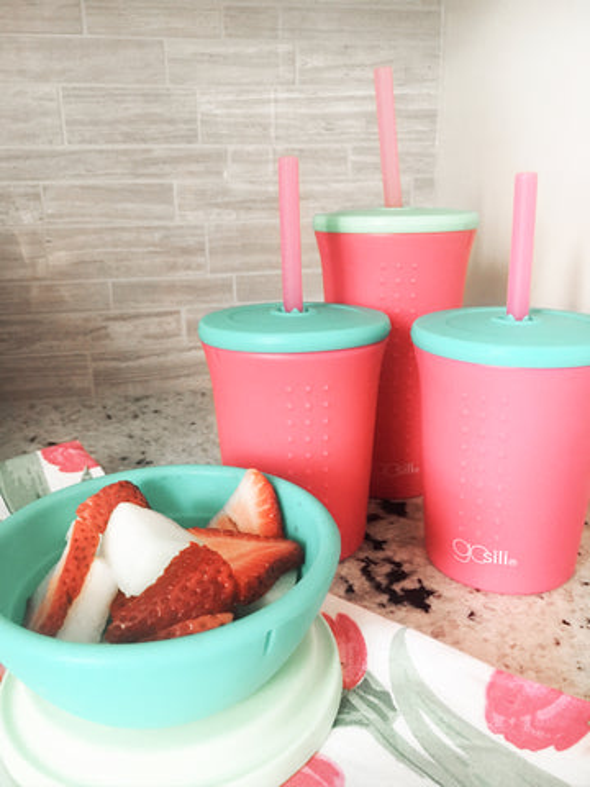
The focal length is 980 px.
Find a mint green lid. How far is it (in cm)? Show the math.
Pixel: (294, 328)
Endpoints: (199, 330), (389, 327)
Span in pixels = sqrt((389 - 199)^2 + (330 - 327)^2) = 190 px
Physical span: about 8.3 cm
Distance = focal length * physical span / span in pixels = 980 * 8.3 / 190 = 42.8 cm
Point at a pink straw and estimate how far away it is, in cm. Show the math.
Pixel: (290, 233)
Endpoints: (287, 156), (292, 310)
Span in pixels = sqrt((292 - 287)^2 + (310 - 156)^2) = 154 px
Physical span: about 7.0 cm
Distance = focal length * physical span / span in pixels = 980 * 7.0 / 154 = 44.5 cm
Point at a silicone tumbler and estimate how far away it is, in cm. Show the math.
Pixel: (402, 291)
Endpoints: (395, 209), (399, 497)
Span in pixels = sqrt((399 - 395)^2 + (497 - 209)^2) = 288 px
Physical span: about 14.0 cm
Distance = focal length * physical span / span in pixels = 980 * 14.0 / 288 = 47.6 cm
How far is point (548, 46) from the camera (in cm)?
52.2
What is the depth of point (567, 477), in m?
0.413
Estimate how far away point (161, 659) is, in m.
0.302
